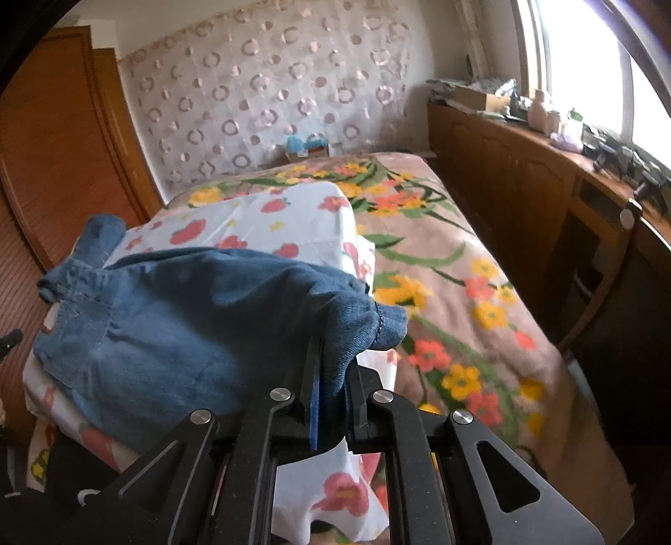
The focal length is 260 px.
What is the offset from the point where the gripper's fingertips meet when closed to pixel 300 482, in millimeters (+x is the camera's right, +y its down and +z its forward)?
(-20, 100, 2)

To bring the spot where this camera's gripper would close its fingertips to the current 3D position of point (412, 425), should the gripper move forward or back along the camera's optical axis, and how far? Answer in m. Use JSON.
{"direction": "back", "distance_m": 0.068}

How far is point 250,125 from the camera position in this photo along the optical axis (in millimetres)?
1731

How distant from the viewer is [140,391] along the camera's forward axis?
0.150 metres

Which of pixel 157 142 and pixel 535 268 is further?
pixel 157 142

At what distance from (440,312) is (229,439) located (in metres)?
0.528

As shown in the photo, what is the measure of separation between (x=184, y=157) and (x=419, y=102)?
6.619ft

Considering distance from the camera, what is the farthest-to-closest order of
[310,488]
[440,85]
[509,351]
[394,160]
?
[440,85] > [394,160] > [509,351] > [310,488]

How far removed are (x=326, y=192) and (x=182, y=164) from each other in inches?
83.65

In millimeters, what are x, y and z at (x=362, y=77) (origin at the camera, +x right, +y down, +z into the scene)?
(251, -1489, 1492)

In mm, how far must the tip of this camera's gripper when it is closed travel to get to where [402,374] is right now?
366

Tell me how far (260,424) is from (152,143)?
8.386 feet

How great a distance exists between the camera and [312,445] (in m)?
0.064

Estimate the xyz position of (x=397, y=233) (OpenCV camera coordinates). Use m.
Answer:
(0.206, -0.131, 0.745)

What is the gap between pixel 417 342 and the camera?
480 millimetres

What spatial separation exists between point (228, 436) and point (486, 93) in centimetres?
171.0

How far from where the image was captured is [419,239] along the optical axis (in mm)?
707

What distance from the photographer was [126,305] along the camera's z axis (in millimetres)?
248

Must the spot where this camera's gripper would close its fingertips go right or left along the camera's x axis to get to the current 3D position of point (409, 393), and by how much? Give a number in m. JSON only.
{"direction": "right", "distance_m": 0.141}

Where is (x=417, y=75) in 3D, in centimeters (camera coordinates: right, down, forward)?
(69.0, -156.6, 146.0)

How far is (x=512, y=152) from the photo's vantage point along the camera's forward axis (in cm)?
89.7

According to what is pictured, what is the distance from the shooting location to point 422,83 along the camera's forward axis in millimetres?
1507

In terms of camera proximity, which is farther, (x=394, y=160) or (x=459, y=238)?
(x=394, y=160)

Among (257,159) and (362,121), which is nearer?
(362,121)

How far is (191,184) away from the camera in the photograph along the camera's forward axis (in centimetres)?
202.1

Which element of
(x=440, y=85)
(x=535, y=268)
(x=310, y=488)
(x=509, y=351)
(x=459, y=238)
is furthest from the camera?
(x=440, y=85)

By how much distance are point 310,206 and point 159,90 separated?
7.233ft
